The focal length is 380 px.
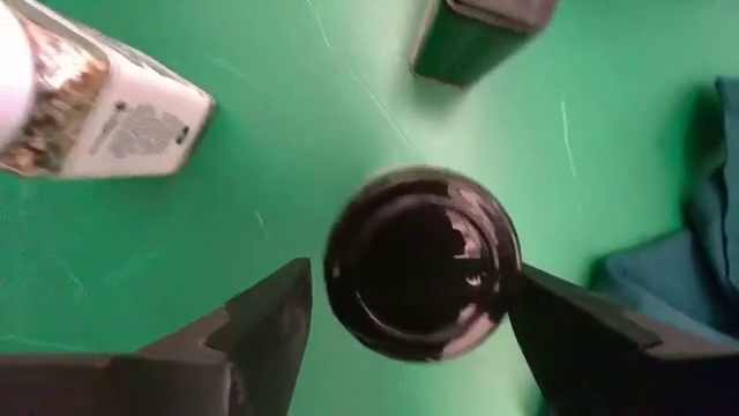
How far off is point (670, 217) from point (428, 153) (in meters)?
0.128

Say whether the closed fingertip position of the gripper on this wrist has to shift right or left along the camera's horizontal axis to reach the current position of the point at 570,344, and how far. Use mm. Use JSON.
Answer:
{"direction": "right", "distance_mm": 29}

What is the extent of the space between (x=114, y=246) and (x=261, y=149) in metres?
0.092

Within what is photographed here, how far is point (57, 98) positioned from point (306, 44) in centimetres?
11.3

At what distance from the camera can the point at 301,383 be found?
0.201 m

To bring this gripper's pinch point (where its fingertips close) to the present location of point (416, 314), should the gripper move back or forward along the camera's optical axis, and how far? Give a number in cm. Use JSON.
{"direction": "back", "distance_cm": 2.0}

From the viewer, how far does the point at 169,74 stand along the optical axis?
5.96 inches

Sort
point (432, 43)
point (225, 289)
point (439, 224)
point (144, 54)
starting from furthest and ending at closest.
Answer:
1. point (225, 289)
2. point (144, 54)
3. point (432, 43)
4. point (439, 224)

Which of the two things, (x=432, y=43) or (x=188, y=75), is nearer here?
(x=432, y=43)

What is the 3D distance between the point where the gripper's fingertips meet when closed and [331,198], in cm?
8.9

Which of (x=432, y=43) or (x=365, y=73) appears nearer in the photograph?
(x=432, y=43)

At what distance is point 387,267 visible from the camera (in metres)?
0.089

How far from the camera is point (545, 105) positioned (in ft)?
0.602

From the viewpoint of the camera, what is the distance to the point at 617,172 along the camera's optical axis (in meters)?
0.187

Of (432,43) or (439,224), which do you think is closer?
(439,224)

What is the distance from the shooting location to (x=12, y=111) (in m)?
0.083

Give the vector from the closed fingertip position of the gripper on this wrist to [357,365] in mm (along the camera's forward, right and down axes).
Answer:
(91, -19, 64)

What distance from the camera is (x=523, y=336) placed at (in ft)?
0.306

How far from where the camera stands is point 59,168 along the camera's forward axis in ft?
0.340

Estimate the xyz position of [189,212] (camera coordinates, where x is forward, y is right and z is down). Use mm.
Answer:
(190, -93, 1)

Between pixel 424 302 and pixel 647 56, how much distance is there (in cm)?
18.1

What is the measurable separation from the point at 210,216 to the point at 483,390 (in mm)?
171

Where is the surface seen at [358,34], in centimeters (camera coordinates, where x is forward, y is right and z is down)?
(18.0, -0.7, -8.5)

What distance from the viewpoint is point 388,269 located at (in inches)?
3.50

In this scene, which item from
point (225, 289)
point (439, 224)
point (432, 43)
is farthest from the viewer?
point (225, 289)

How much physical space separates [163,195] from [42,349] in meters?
0.108

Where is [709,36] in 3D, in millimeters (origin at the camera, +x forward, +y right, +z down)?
(180, 162, -84)
